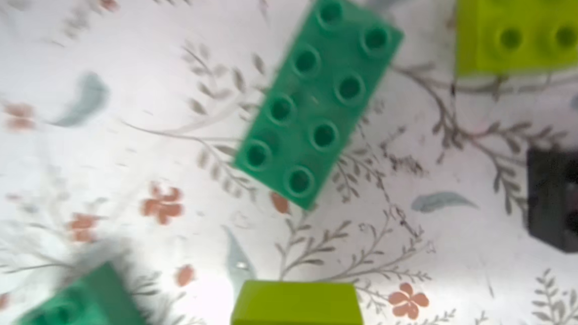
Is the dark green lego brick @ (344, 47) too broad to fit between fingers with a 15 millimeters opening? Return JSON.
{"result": true}
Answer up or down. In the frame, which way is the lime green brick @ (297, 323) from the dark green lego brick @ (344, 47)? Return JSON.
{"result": "down"}
